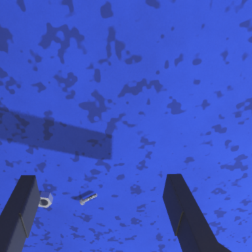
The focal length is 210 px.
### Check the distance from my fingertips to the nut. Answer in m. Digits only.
0.07

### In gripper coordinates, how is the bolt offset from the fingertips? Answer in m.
left 0.02; down 0.04; forward 0.03

